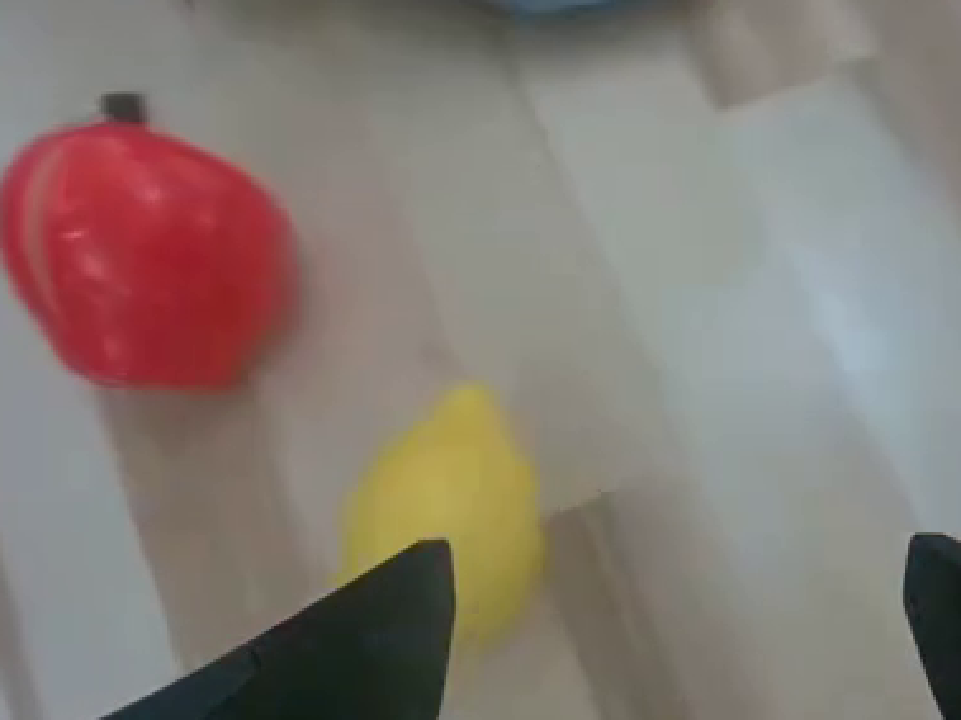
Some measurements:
1. What is the depth gap between the gripper fingertips and the yellow lemon located at 445,485, along the approach direction only (millimeters)?
56 millimeters
2. Should the TCP slide left or right to align with the yellow lemon located at 445,485?
Left
